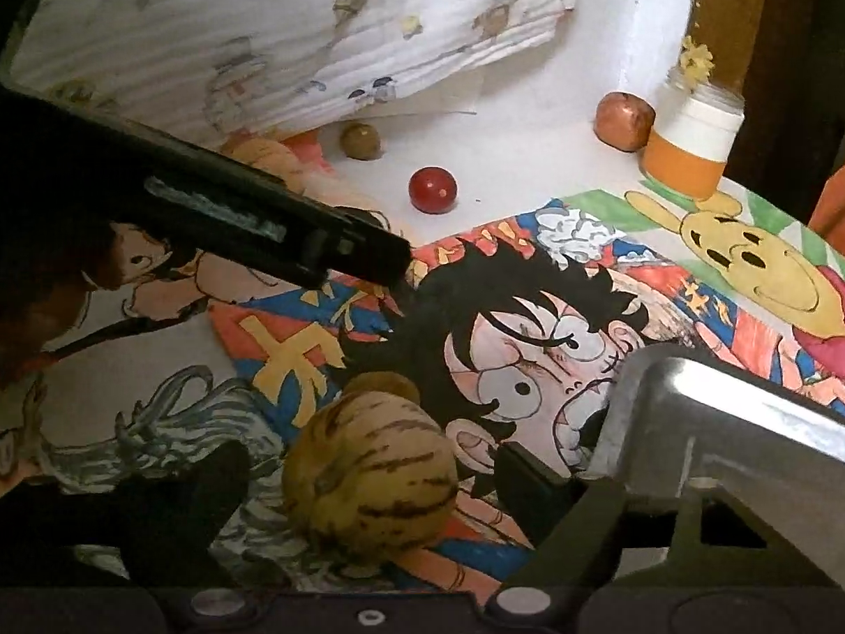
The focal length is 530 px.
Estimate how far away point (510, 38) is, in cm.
35.7
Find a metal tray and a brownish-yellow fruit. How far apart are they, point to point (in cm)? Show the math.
Metal tray: at (797, 466), depth ≈ 18.1 cm
Brownish-yellow fruit: at (371, 479), depth ≈ 13.1 cm
Offset across the image ≈ 20.5 cm
Depth offset = 18.1 - 13.1 = 5.0 cm
Total distance = √(offset across the image² + depth offset²) = √(20.5² + 5.0²) = 21.1 cm
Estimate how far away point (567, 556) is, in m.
0.066
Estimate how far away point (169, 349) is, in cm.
21.5
